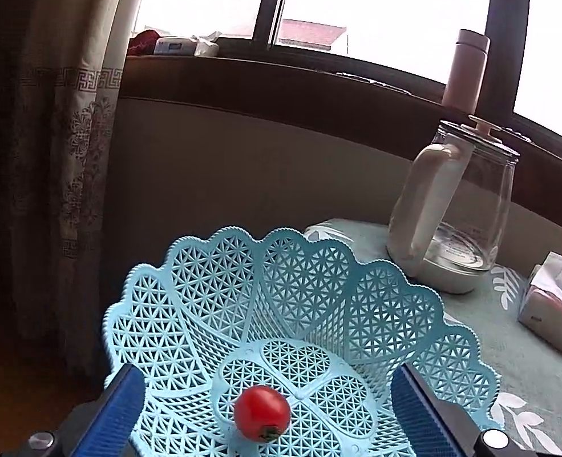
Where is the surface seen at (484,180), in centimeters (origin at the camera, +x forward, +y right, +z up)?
(36.0, 23.8, 6.3)

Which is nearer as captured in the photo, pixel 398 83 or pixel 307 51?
pixel 398 83

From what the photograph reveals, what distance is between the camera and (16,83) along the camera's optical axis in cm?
66.4

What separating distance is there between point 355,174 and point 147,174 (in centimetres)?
49.5

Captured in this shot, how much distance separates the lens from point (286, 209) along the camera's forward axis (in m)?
0.700

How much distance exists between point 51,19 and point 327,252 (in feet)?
2.967

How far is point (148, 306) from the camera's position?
6.99 inches

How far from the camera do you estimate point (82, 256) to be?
779 millimetres

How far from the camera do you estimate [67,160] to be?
681mm

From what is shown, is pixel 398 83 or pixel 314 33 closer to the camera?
pixel 398 83

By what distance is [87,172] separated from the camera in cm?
72.2

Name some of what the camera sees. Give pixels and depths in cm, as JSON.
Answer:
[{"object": "small red tomato", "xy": [262, 413], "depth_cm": 14.3}, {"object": "light blue lattice basket", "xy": [315, 295], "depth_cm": 25.5}, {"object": "curtain", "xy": [41, 129], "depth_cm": 72.6}]

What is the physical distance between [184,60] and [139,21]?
18.18 inches

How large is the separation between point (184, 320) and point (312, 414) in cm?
9.4

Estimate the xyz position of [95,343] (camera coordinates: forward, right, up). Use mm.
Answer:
(885, -544, -322)

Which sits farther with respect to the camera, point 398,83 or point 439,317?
point 398,83

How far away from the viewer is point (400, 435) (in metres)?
0.171

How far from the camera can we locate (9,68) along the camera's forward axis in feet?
2.497
